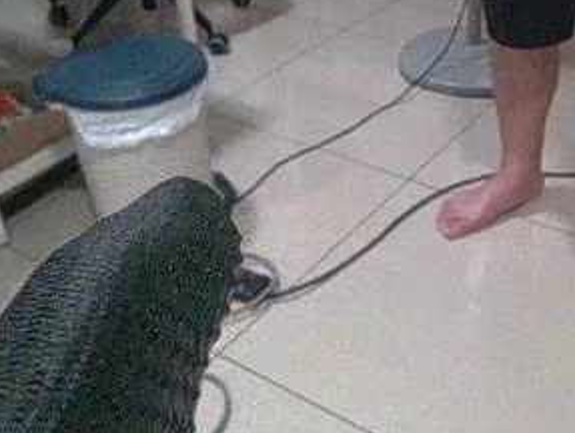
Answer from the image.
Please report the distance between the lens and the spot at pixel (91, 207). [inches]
It's 63.6 in away.
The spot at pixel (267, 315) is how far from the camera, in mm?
It's about 1343 mm away.
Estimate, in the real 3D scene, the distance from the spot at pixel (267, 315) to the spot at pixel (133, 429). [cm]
About 127.1 cm.
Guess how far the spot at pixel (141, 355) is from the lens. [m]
Close to 0.081 m.
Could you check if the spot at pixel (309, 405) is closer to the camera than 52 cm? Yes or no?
No
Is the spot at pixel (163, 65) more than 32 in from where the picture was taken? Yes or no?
Yes
